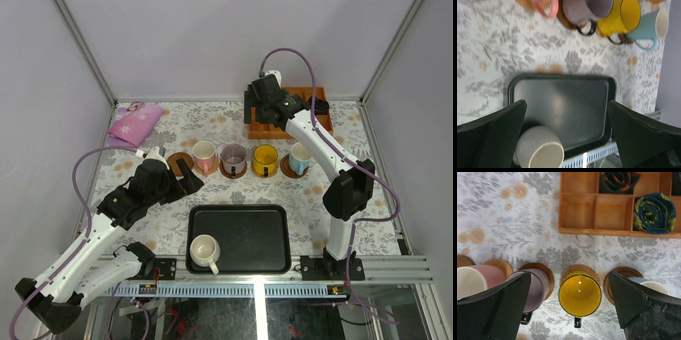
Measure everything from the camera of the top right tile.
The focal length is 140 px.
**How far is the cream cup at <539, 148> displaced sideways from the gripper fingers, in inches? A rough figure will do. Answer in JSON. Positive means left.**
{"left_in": 2}

